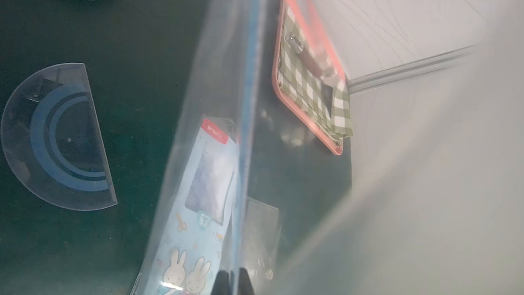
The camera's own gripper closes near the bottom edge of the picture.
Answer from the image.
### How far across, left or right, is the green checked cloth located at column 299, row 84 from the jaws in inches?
5.1 right

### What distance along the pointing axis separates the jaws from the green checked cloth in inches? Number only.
14.5

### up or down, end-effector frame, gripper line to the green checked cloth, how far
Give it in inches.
0.3 up

